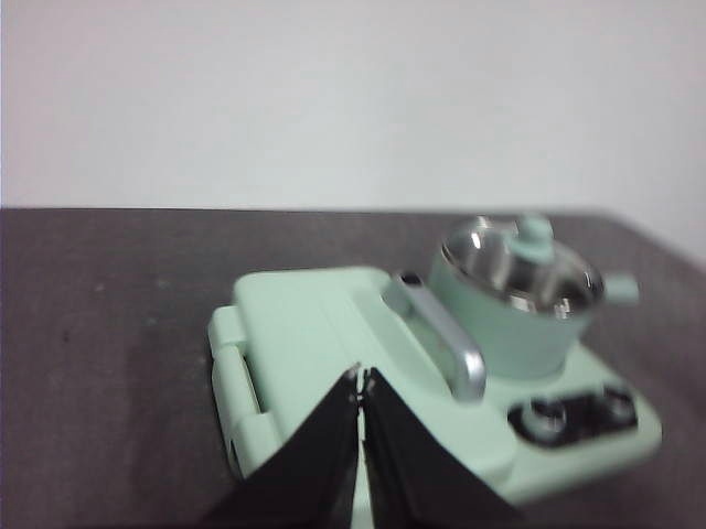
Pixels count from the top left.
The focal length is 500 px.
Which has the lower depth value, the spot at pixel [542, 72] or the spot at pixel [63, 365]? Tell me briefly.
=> The spot at pixel [63, 365].
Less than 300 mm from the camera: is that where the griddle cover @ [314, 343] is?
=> Nope.
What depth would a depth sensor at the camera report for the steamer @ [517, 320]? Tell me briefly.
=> 427 mm or so.
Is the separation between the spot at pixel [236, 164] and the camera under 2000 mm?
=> Yep.
